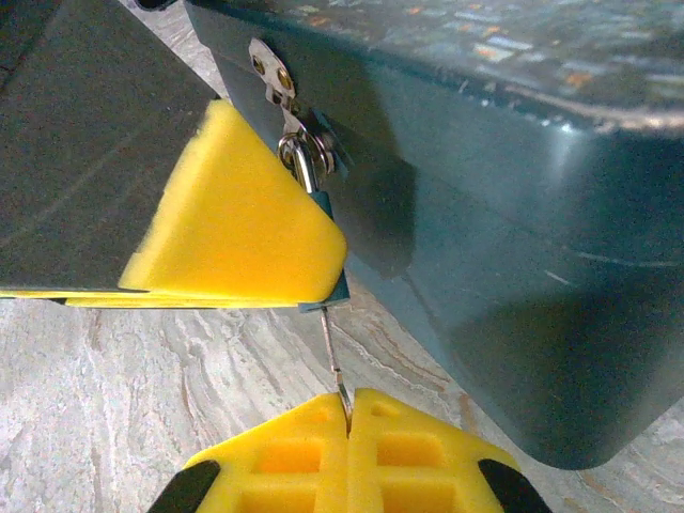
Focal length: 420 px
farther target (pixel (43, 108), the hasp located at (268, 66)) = hasp located at (268, 66)
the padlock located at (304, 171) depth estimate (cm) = 10.1
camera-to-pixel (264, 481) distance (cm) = 5.9
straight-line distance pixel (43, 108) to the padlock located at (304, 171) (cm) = 5.4
